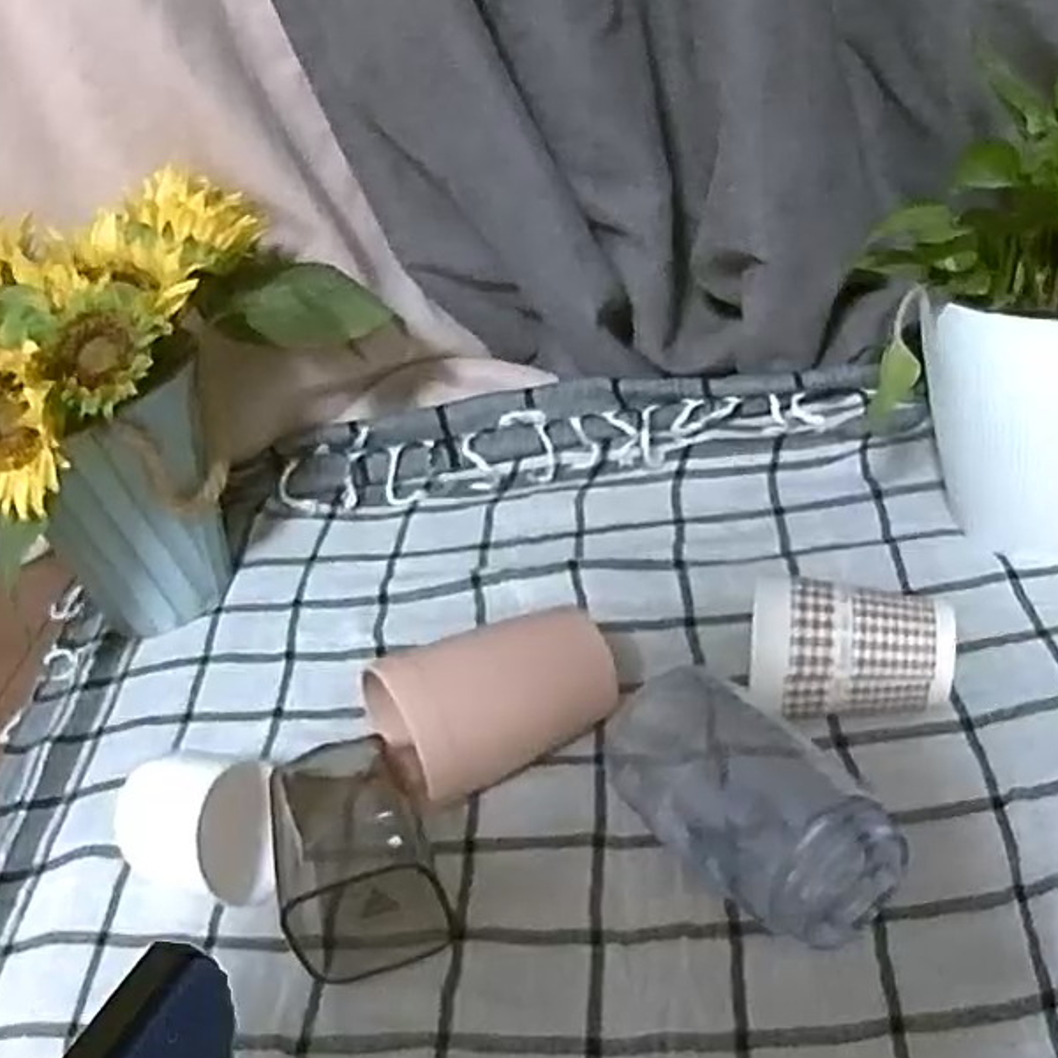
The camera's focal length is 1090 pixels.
<question>Someone behind the camera is looking at the pink cup @ (489, 700). Which way should they turn their head to see the patterned paper cup @ (833, 646), left or right?</question>
<answer>right</answer>
<question>To avoid crossing, the arm entering from the image's right edge should take which object, the patterned paper cup @ (833, 646) or the sunflower vase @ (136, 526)?</question>
<answer>the patterned paper cup</answer>
<question>Which way, right or left in the image, would the white cup @ (186, 820) be shoved if the pink cup @ (489, 700) were pushed straight into it?</question>
<answer>left</answer>
